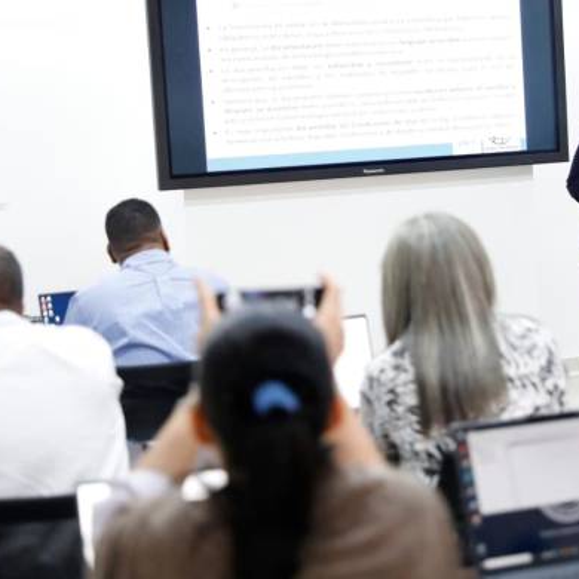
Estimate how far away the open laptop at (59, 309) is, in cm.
489.5
